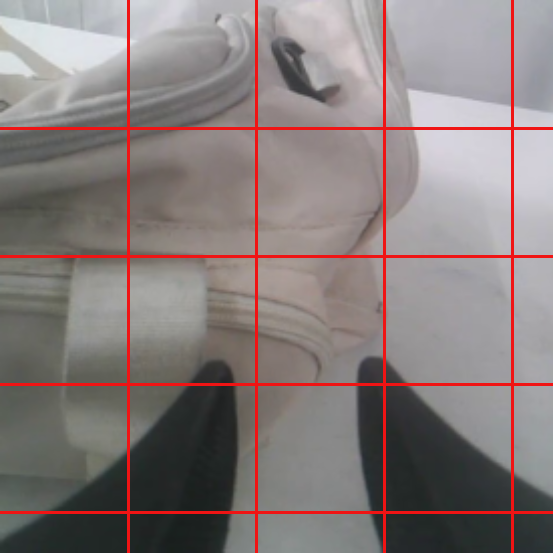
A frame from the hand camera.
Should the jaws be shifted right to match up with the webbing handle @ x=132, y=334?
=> no
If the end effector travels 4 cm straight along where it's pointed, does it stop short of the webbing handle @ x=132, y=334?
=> yes
